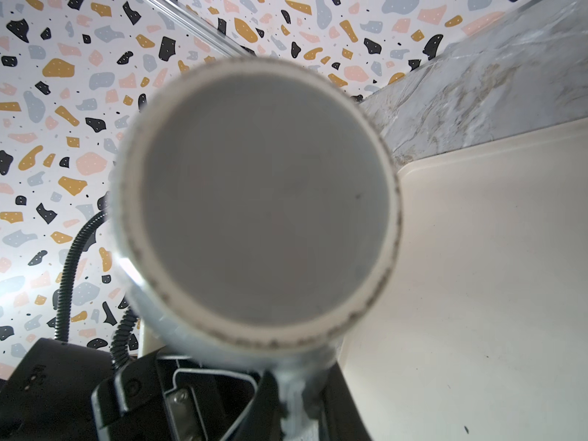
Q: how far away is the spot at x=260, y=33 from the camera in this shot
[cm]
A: Roughly 62 cm.
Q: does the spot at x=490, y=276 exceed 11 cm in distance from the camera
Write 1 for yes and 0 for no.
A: 1
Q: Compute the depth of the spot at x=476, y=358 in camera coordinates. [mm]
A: Roughly 223 mm.
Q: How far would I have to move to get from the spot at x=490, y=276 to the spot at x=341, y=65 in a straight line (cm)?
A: Roughly 54 cm.
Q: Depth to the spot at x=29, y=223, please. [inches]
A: Roughly 24 in.
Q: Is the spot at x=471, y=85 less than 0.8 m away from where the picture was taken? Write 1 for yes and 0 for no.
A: 1
